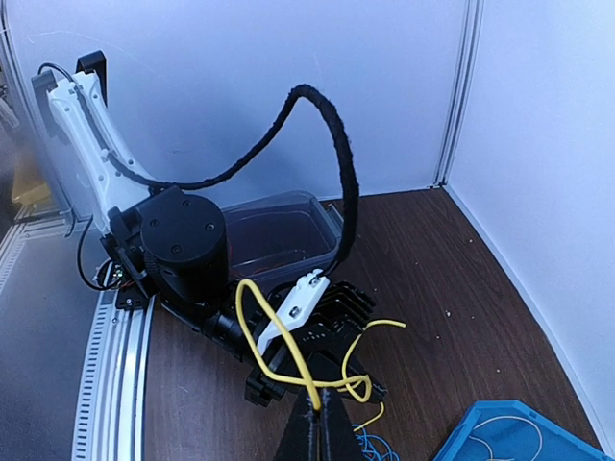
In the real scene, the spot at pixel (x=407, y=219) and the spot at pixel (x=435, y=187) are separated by 17.0 centimetres, point to point.
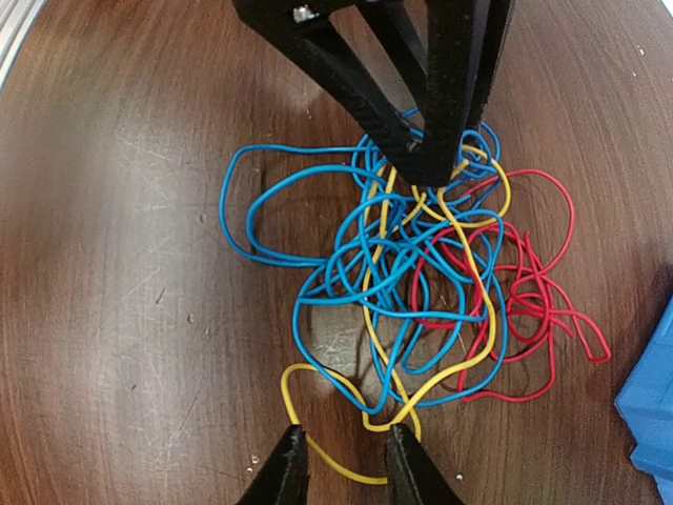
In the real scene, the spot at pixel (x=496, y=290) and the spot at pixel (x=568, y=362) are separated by 5.9 centimetres, point to point.
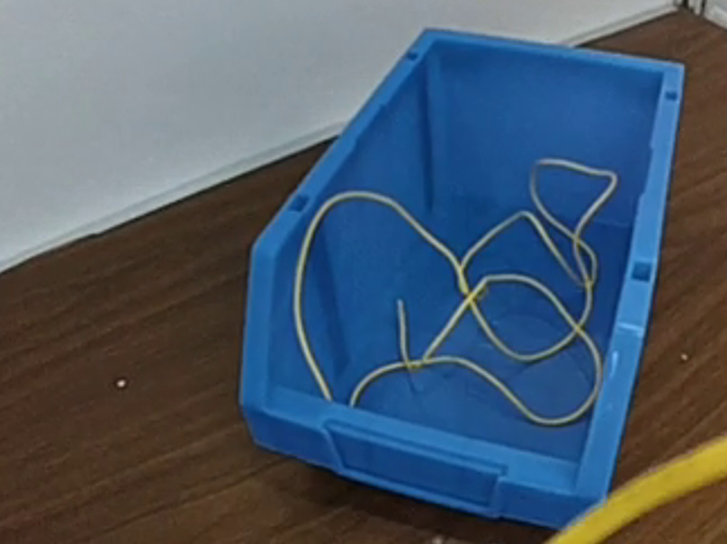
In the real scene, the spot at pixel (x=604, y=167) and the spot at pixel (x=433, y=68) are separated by 11.5 centimetres, point to point.
